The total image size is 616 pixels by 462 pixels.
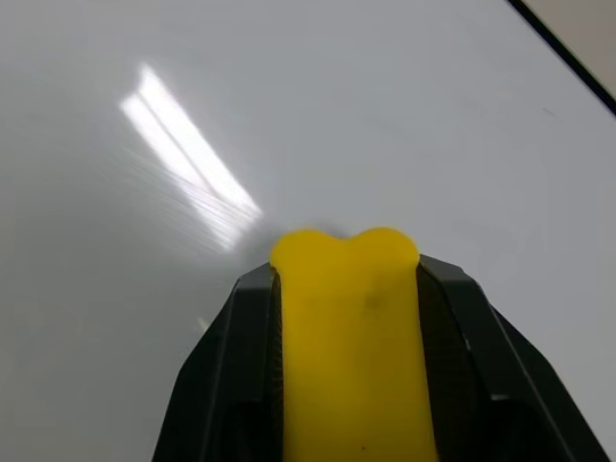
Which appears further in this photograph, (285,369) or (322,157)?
(322,157)

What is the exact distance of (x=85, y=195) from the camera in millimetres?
113

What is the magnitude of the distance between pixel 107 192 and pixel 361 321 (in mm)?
74

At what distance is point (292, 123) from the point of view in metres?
0.129

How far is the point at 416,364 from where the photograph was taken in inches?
3.09

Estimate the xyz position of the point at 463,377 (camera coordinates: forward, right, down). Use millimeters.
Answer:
(63, 22, 21)

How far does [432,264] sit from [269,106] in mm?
69

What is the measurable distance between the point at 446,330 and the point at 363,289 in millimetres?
19

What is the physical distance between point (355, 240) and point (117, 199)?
6.4cm

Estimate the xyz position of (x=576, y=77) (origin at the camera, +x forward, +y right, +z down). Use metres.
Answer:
(0.149, 0.089, -0.051)

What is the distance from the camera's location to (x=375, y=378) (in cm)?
7.7

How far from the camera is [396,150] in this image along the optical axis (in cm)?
13.3

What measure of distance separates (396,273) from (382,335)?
0.041 feet

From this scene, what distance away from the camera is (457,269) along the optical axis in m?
0.084

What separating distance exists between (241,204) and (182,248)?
20 mm

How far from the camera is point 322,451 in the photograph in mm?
71

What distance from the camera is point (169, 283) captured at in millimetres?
111

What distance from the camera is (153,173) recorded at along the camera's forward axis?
118 mm

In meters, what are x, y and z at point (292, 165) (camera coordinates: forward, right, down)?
(0.126, -0.004, -0.018)

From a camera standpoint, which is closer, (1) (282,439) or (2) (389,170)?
(1) (282,439)

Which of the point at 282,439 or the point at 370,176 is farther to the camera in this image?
the point at 370,176
